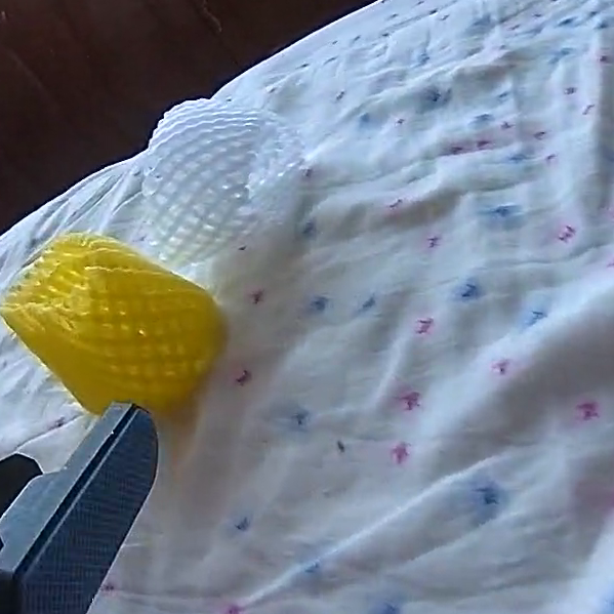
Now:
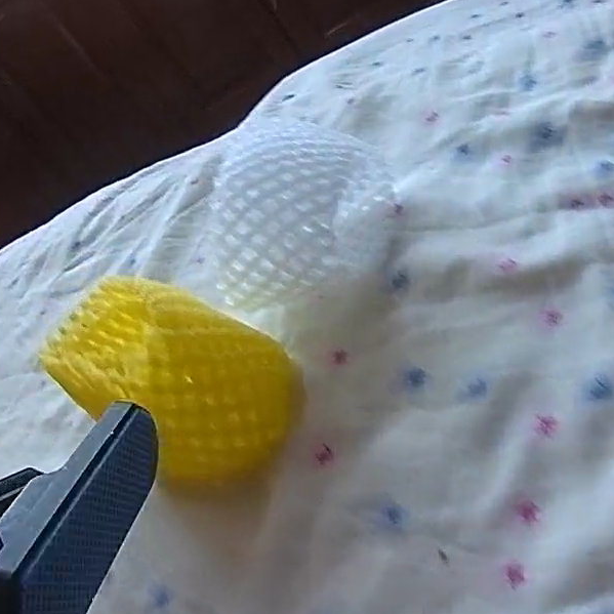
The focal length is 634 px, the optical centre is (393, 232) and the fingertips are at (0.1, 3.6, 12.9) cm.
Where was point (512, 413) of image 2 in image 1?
[397, 321]
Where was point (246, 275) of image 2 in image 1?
[174, 229]
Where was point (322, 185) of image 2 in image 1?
[235, 146]
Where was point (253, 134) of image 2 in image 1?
[179, 112]
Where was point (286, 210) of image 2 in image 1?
[205, 170]
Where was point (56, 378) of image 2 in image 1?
[13, 330]
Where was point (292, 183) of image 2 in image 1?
[209, 146]
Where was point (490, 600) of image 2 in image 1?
[381, 478]
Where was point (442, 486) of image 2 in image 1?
[340, 388]
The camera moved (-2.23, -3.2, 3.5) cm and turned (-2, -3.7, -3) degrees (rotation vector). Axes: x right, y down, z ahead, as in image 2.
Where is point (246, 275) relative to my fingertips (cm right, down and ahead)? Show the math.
In image 1: (174, 229)
Lens distortion: small
Corrected for the turn = (174, 229) rotated by (2, 3.7, 3) degrees = (220, 197)
Parallax in y = 197 − 275 = -78 px
Pixels from centre = 197 − 232 = -35 px
Depth = (focal length × move down − pixels from centre × move ahead) / parallax = (634 × (-3.2) − (-35) × 3.5) / (-78) = (-2028.8 − (-122.5)) / (-78) = -1906.3 / (-78) = 24.4 cm
Right of the camera = (x − centre x) × depth / focal length = (246 − 393) × 24.4 / 634 = -5.7 cm
Down from the camera = (y − centre y) × depth / focal length = (275 − 232) × 24.4 / 634 = 1.7 cm
From the fingertips = (right, down, depth) − fingertips = (-5.7, 1.7, 24.4) − (0.1, 3.6, 12.9) = (-5.8, -1.9, 11.5) cm
Between the fingers? no
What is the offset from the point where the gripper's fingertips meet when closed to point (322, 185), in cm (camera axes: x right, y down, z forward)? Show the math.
In image 1: (235, 146)
Lens distortion: small
Corrected for the turn = (235, 146) rotated by (2, 3.7, 3) degrees = (282, 118)
Parallax in y = 118 − 185 = -67 px
Pixels from centre = 118 − 232 = -114 px
Depth = (focal length × move down − pixels from centre × move ahead) / parallax = (634 × (-3.2) − (-114) × 3.5) / (-67) = (-2028.8 − (-399)) / (-67) = -1629.8 / (-67) = 24.3 cm
Right of the camera = (x − centre x) × depth / focal length = (322 − 393) × 24.3 / 634 = -2.7 cm
Down from the camera = (y − centre y) × depth / focal length = (185 − 232) × 24.3 / 634 = -1.8 cm
From the fingertips = (right, down, depth) − fingertips = (-2.7, -1.8, 24.3) − (0.1, 3.6, 12.9) = (-2.8, -5.4, 11.4) cm
Between the fingers? no
